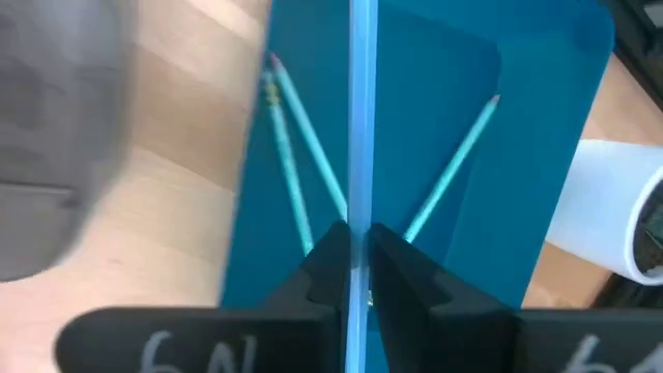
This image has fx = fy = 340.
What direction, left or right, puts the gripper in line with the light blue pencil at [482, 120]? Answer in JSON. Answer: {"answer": "right"}
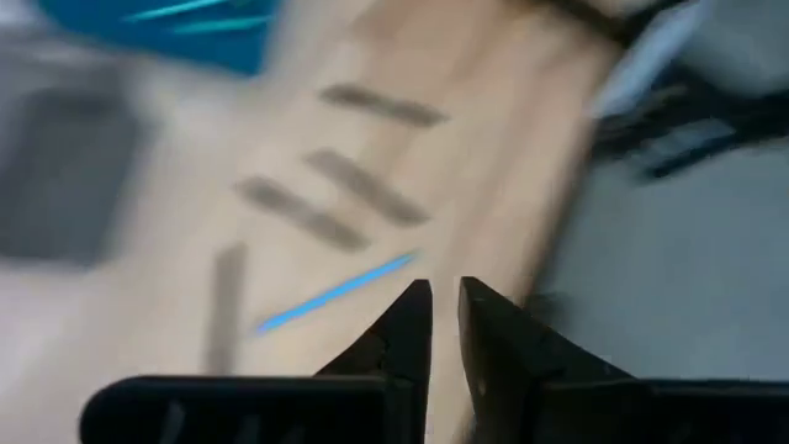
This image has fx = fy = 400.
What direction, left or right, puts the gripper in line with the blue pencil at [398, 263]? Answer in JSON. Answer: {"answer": "left"}
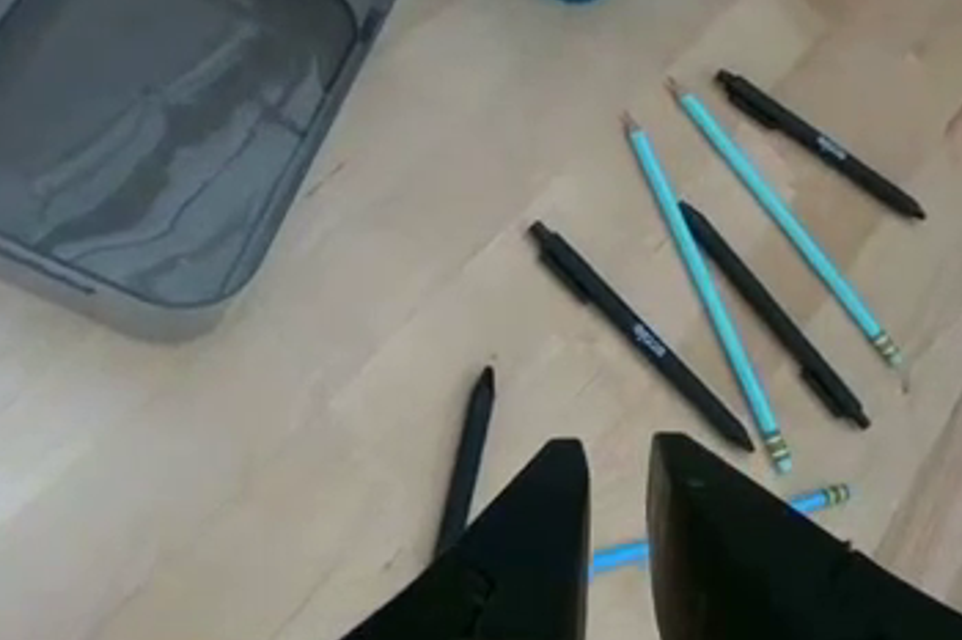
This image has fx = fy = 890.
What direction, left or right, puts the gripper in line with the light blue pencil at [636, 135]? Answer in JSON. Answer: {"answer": "right"}
